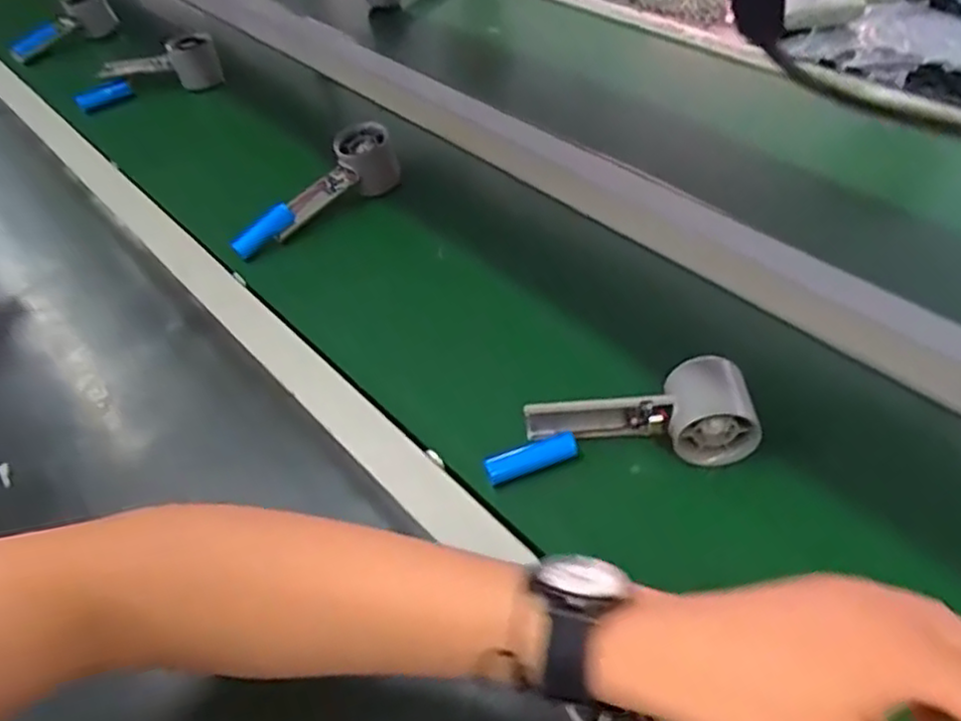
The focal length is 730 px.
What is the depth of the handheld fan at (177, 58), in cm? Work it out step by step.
Edges: (74, 97), (223, 70)
True span ~ 19.2 cm
Span in pixels = sqrt((223 - 74)**2 + (97 - 70)**2) = 151 px
Distance from the camera = focal length * true span / span in pixels = 730 * 19.2 / 151 = 92.8 cm
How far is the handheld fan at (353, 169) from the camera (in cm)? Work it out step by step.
Edges: (230, 243), (398, 161)
True span ~ 18.9 cm
Span in pixels = sqrt((398 - 230)**2 + (243 - 161)**2) = 187 px
Distance from the camera = focal length * true span / span in pixels = 730 * 18.9 / 187 = 73.8 cm
